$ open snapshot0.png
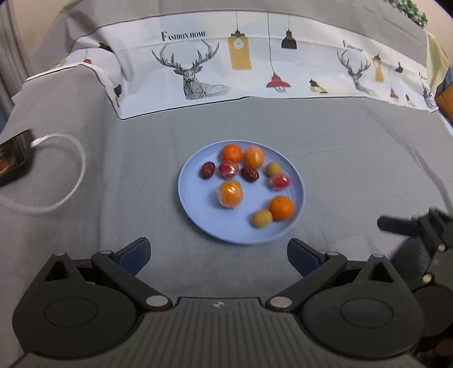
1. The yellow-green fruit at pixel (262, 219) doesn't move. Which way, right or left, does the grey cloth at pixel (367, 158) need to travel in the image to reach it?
Left.
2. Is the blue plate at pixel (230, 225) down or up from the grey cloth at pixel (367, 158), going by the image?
Down.
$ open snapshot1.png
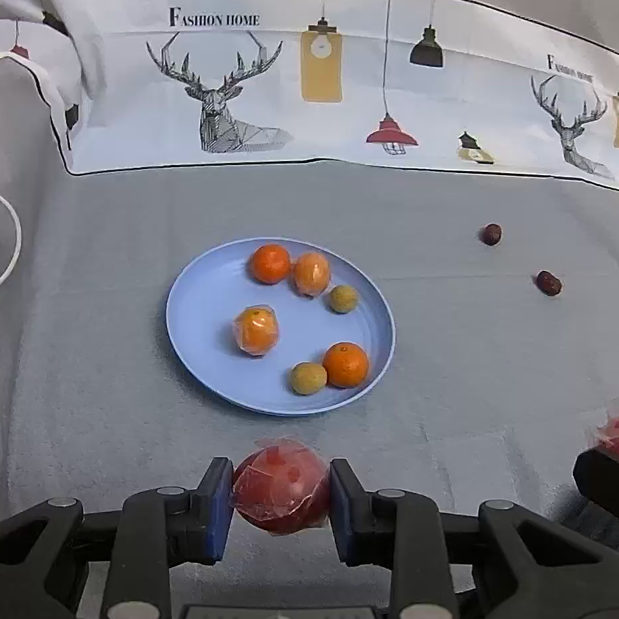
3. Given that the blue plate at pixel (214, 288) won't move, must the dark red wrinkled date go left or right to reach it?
Left.
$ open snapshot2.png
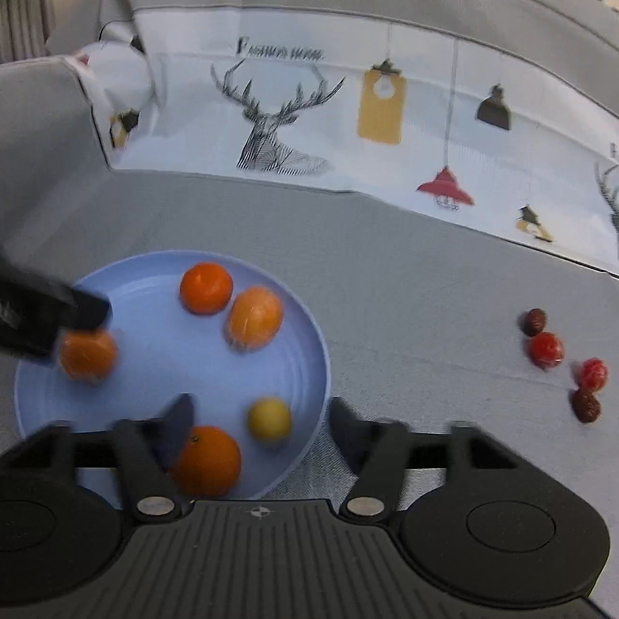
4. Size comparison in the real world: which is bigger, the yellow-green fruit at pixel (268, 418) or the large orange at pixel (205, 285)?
The large orange.
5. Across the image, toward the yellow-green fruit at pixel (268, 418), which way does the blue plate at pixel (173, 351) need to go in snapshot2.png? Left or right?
Right.
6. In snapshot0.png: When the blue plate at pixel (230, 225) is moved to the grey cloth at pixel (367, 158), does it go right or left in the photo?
Right.
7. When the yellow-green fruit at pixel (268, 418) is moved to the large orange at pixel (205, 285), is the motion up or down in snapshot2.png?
Up.
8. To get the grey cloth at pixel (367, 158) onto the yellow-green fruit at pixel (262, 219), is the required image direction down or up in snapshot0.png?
Down.
